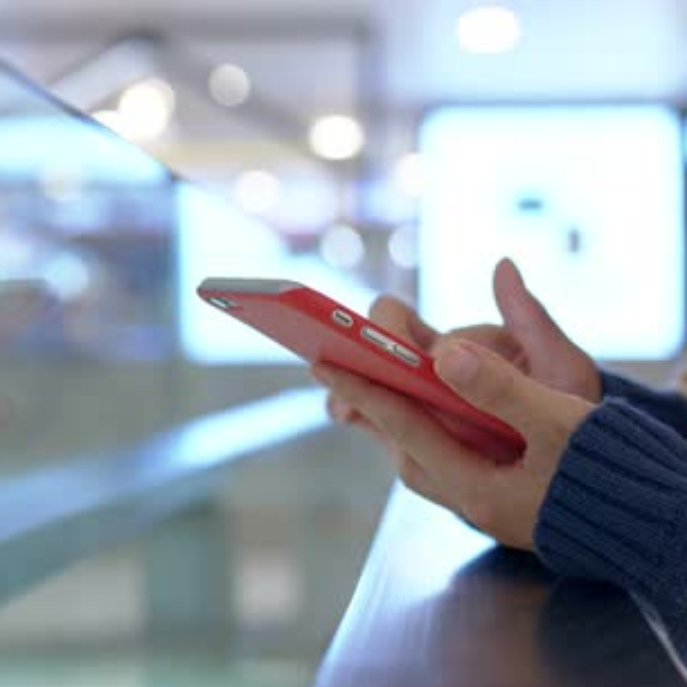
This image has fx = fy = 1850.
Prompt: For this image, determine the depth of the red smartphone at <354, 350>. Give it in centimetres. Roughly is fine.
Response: Approximately 74 cm.

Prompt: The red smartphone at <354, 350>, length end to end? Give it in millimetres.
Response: Around 140 mm long.

